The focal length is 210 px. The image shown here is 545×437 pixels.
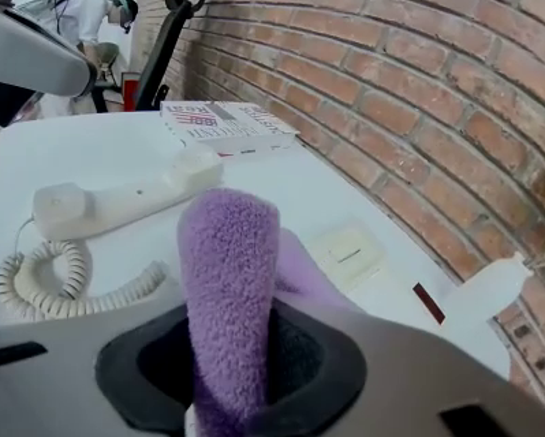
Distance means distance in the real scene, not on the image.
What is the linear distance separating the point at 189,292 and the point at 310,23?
1.820 ft

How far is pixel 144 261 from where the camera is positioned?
0.16 meters

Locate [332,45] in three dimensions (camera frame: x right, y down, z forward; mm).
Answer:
(142, -352, 343)

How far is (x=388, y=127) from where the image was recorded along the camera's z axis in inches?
13.29

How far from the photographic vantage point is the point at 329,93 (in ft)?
1.28

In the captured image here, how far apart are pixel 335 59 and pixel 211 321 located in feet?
1.59

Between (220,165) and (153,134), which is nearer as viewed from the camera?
(220,165)

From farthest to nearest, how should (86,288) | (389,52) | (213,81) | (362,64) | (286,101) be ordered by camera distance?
(213,81) → (286,101) → (362,64) → (389,52) → (86,288)

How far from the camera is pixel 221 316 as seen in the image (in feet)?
0.21

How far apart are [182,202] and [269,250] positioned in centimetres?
17.7

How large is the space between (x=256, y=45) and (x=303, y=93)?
237 mm

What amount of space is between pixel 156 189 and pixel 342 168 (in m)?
0.37

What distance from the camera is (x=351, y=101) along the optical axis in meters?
0.37

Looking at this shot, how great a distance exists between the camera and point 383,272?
0.17m

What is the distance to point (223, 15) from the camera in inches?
20.11

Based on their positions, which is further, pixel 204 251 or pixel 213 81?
pixel 213 81

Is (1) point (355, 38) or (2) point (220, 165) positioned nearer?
(2) point (220, 165)

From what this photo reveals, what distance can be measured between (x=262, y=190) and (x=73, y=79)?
0.843ft

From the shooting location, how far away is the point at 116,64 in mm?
1594

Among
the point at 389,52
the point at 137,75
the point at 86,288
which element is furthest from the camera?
the point at 137,75

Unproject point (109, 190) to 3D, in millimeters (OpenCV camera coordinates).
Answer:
(-159, -23, 163)

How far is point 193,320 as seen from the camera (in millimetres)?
66

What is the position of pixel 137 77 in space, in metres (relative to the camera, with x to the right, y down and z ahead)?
(-1.044, -1.106, 1.163)
